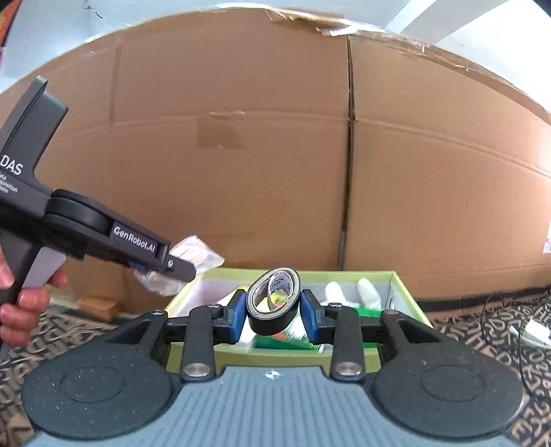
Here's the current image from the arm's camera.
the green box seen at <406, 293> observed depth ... 27.8cm.
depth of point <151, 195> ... 33.2cm.
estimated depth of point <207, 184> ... 33.3cm.
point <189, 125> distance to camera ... 31.2cm.
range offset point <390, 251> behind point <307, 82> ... 5.1cm.
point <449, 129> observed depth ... 31.4cm.
